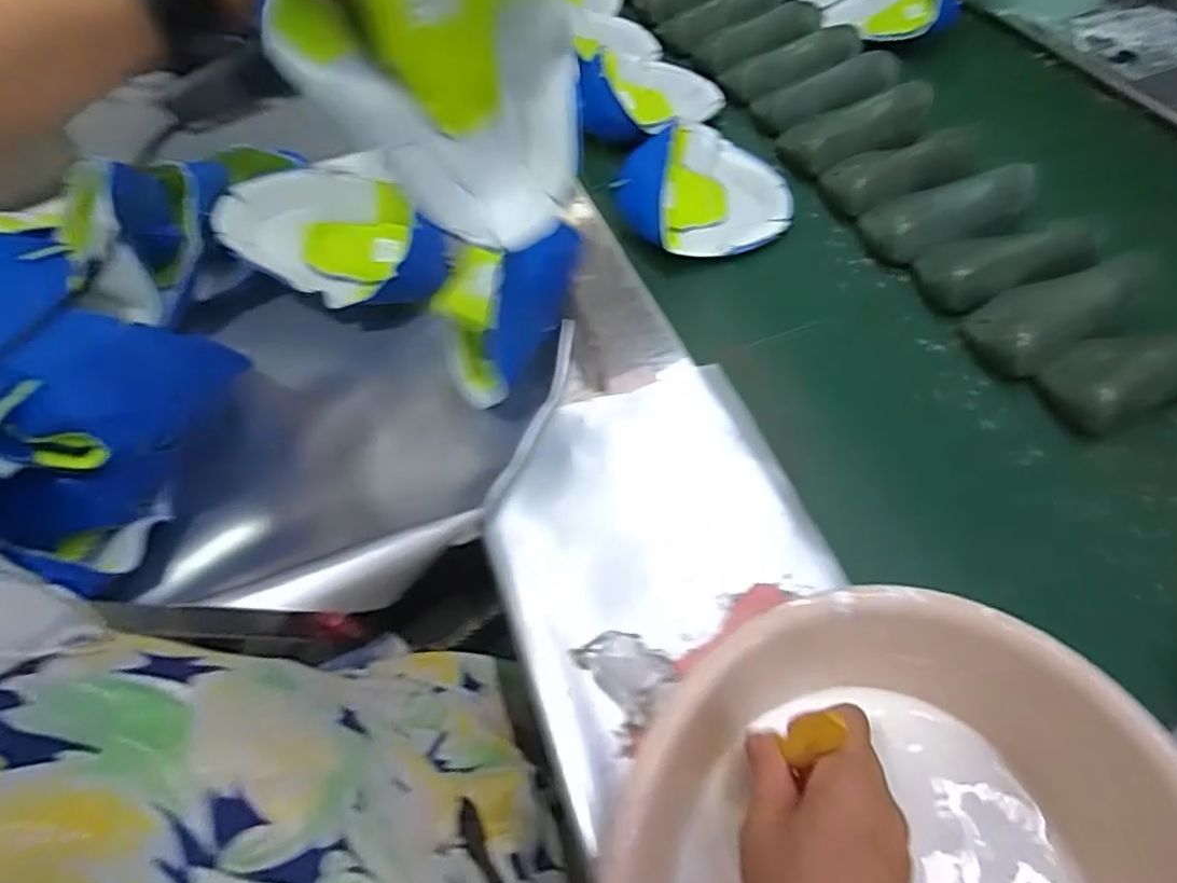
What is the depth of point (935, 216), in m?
0.75
